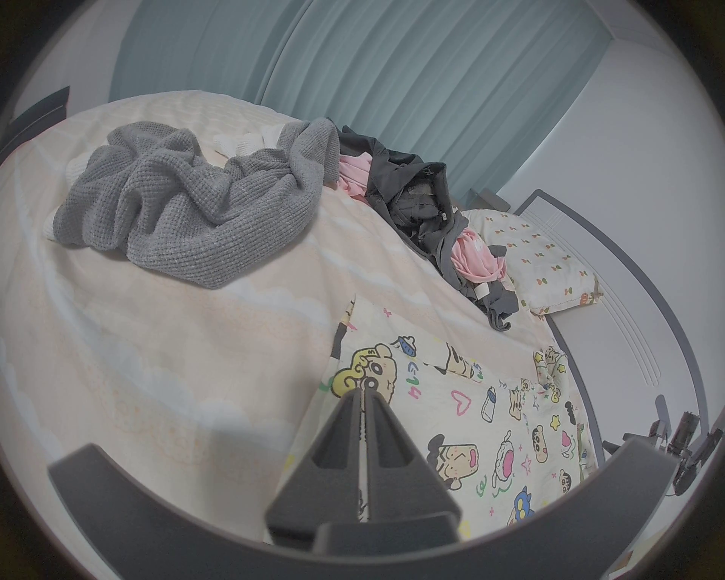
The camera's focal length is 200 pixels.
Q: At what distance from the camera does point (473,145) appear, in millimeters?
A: 988
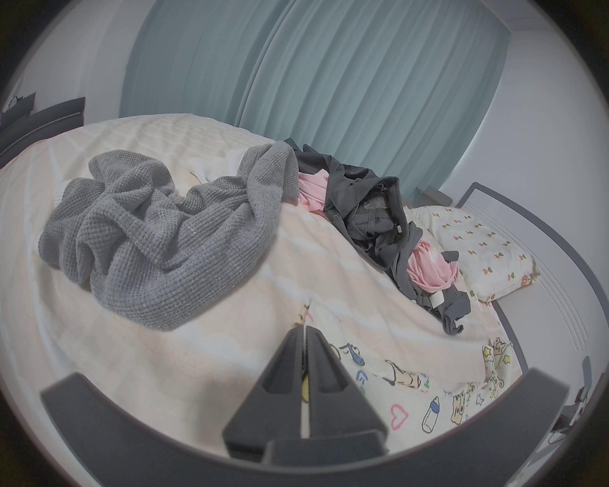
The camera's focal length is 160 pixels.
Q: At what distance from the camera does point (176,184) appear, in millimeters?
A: 193
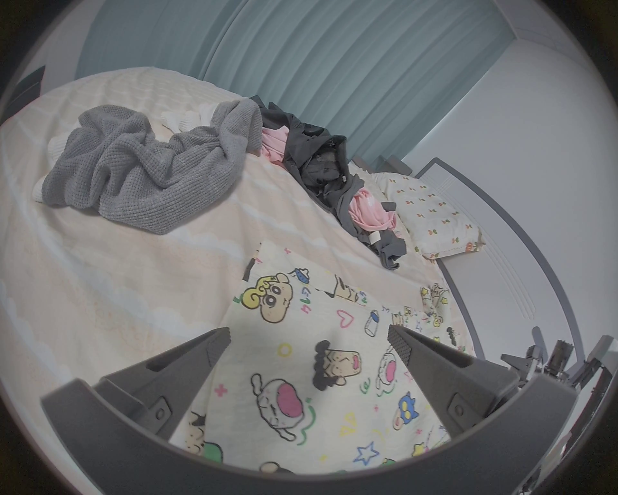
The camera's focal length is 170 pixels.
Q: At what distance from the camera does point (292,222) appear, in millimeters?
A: 238
